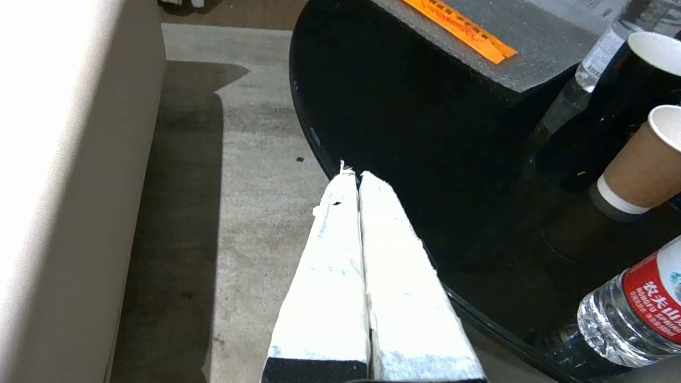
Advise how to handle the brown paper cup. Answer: Grip it gently around the side and keep it upright so it isn't crushed or spilled.
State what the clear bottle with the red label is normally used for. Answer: Holding drinking water
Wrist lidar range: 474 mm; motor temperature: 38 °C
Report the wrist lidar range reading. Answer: The wrist lidar range reads 474 mm.
How much farther away does point (556, 41) sit than point (462, 220)? Reply in plain English. Answer: Looks like 10.4 in.
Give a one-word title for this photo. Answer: Tabletop
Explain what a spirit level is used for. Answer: A spirit level is used to check whether a surface is perfectly horizontal or vertical.
From where this photo was taken, how far away is point (479, 1)? Reply in plain English. Answer: About 28.2 in from the camera.
